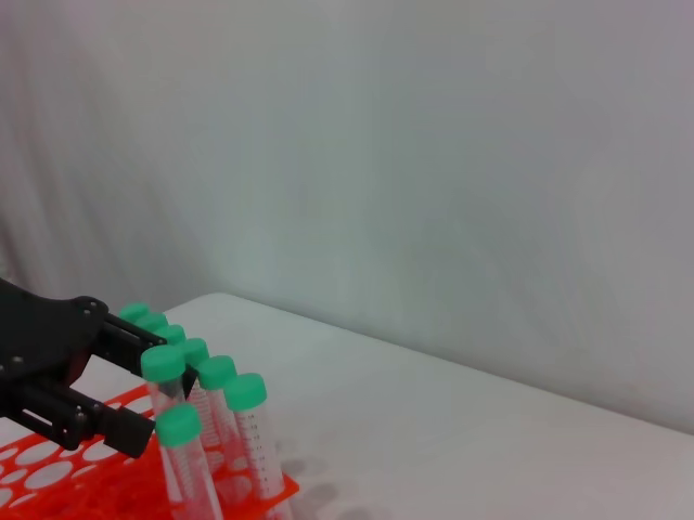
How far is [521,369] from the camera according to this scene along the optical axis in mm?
520

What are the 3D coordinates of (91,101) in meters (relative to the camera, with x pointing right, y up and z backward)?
(-0.348, 0.213, -0.877)

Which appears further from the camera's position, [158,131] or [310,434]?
[158,131]

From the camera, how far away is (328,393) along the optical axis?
0.55 meters

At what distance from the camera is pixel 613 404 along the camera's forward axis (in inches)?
18.68

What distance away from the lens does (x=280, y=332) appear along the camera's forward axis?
0.68 m

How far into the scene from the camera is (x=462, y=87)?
1.515 feet

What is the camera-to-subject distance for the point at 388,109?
20.27 inches

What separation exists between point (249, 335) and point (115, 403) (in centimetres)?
22.8

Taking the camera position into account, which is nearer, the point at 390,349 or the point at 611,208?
the point at 611,208

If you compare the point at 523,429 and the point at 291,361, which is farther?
the point at 291,361

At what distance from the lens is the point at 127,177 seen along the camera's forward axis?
88.2 centimetres

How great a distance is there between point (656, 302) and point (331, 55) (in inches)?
12.19

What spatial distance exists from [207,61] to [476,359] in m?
0.39

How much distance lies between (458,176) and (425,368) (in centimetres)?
17.3

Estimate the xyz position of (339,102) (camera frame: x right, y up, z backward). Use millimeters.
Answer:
(-12, 133, -550)

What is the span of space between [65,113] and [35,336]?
739mm

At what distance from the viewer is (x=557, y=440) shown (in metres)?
0.45

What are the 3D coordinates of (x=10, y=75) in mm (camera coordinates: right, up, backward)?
(-541, 293, -1042)

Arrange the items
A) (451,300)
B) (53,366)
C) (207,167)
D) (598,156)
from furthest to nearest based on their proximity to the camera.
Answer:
(207,167), (451,300), (598,156), (53,366)

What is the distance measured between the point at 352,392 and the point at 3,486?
257 millimetres

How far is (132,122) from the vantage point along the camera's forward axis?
0.82 m

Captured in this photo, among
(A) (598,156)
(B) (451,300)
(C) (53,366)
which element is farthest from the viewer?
(B) (451,300)
